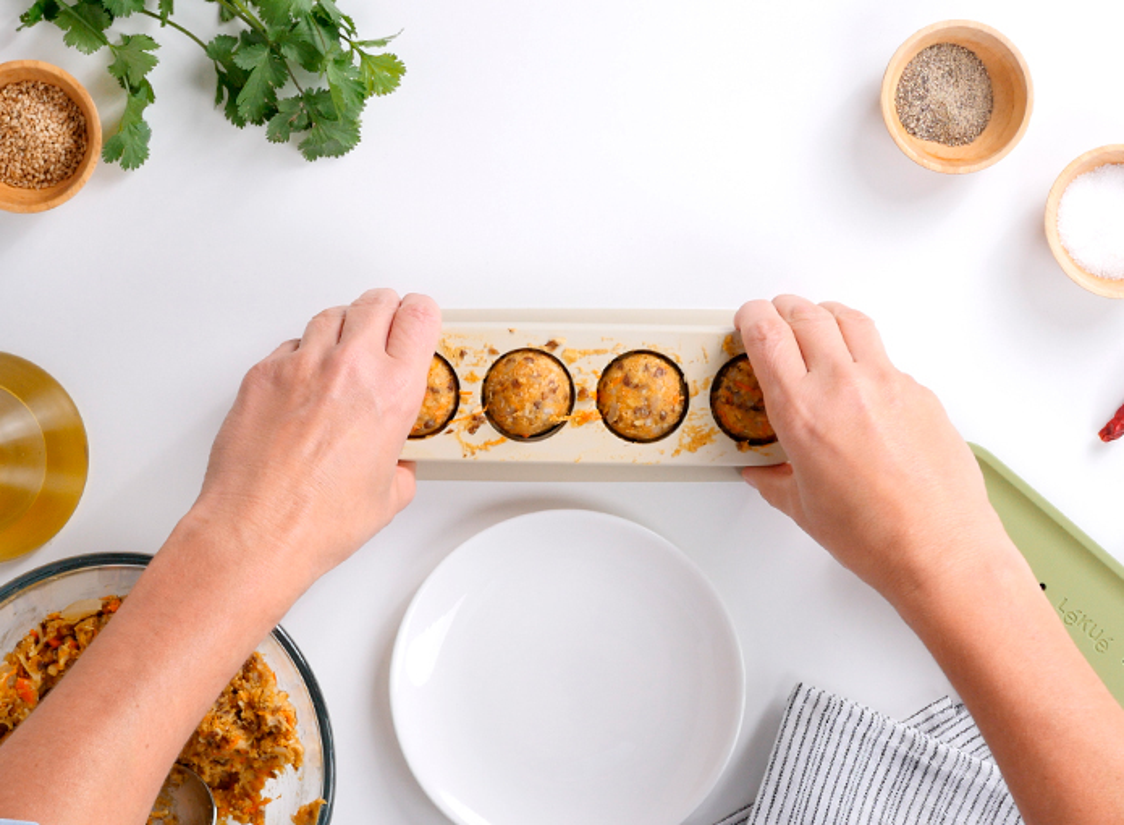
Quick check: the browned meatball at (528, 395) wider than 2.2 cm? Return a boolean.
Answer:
True
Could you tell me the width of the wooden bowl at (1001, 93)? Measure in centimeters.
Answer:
7.0 cm, roughly.
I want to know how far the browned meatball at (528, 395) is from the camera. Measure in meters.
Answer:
Maybe 0.430 m.
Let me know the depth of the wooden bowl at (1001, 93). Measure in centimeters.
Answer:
The depth is 47.7 cm.
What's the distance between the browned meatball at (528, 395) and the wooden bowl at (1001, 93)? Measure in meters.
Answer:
I get 0.268 m.
